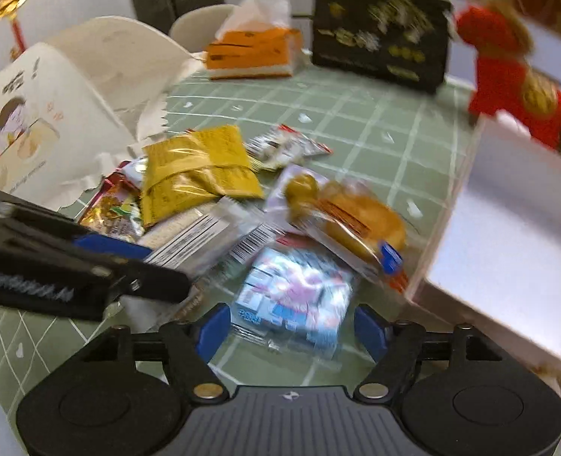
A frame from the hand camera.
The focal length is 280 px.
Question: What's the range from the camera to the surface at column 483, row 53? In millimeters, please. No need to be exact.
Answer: 232 mm

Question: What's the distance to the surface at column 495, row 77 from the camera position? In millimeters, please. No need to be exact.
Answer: 234 mm

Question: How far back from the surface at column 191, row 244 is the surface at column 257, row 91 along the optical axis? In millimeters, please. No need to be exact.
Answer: 209 mm

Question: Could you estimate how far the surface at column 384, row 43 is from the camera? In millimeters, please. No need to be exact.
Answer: 343 mm

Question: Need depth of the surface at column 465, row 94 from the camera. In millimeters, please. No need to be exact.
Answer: 351 mm

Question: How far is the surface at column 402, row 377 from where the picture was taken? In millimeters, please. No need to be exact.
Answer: 57 mm

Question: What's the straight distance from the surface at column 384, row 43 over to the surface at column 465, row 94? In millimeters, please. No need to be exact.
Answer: 158 mm

